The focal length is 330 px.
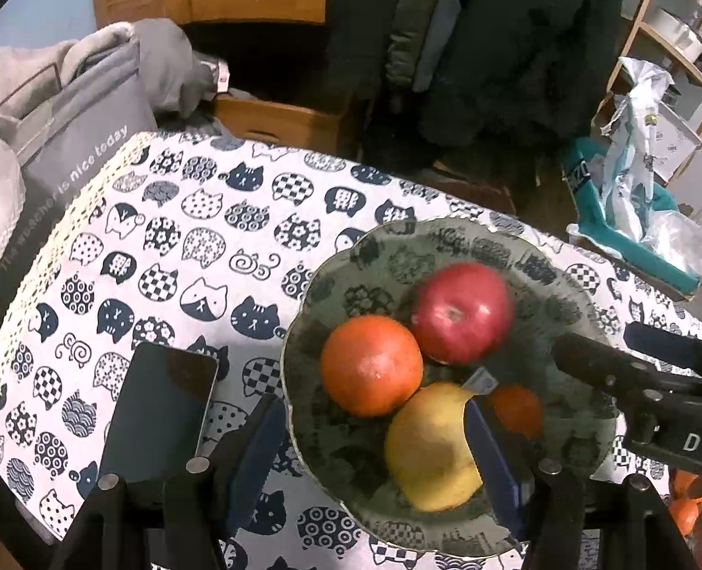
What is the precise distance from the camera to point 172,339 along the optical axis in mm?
237

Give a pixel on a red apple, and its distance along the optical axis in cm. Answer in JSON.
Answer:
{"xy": [461, 313], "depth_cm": 20.1}

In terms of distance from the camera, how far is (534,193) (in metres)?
0.609

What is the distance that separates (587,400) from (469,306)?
0.500 ft

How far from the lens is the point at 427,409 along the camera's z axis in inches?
6.85

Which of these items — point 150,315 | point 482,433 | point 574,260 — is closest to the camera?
point 482,433

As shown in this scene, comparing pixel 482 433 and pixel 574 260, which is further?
pixel 574 260

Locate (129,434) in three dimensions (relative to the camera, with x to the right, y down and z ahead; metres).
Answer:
(-0.161, 0.101, 0.181)

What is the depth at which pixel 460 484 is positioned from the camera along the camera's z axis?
154mm

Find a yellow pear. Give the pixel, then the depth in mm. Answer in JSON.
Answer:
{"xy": [429, 448], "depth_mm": 160}

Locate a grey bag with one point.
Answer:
[72, 132]

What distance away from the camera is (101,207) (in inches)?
10.77

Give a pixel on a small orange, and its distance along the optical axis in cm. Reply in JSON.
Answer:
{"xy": [518, 413], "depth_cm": 18.8}

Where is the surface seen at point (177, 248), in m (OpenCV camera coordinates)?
(-0.160, -0.036, 0.276)

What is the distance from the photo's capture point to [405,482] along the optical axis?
16.3 centimetres

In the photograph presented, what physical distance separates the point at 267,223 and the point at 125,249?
146 mm

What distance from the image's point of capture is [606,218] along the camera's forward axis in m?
0.468

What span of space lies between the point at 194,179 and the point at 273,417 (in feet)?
0.957

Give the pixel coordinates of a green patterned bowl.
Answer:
(564, 283)

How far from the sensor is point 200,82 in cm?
53.6

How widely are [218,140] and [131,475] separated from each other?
1.091ft

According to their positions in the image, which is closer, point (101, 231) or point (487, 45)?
point (101, 231)

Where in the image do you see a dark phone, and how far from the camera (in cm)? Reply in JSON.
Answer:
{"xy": [159, 413], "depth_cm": 19.5}
